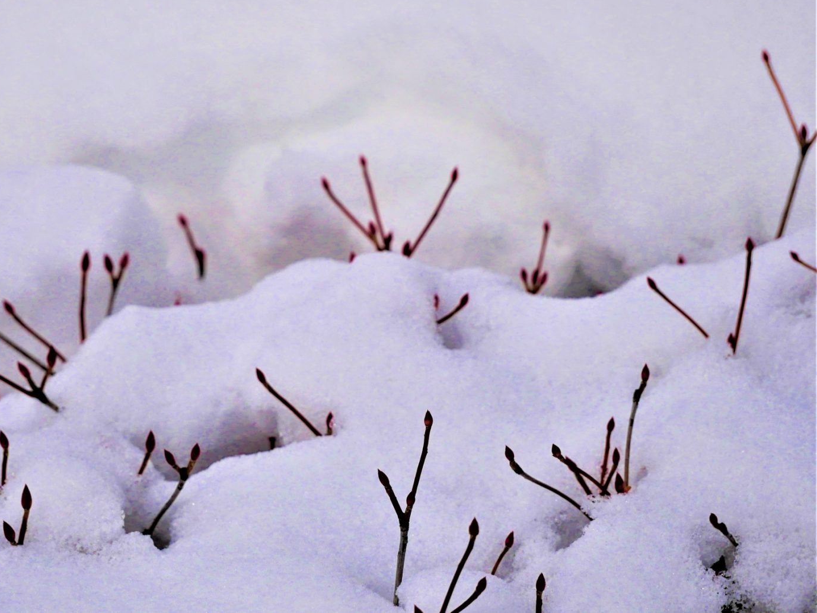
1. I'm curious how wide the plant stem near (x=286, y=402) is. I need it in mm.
About 4 mm, judging by the image.
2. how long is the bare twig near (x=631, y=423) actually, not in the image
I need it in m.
0.081 m, roughly.
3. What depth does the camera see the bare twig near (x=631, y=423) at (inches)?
It's about 30.9 in away.
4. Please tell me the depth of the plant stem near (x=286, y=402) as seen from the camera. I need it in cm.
Depth: 86.8 cm.
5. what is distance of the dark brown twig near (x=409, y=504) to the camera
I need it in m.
0.716 m.
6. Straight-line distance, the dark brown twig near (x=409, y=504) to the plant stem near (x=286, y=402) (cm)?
I get 17.5 cm.
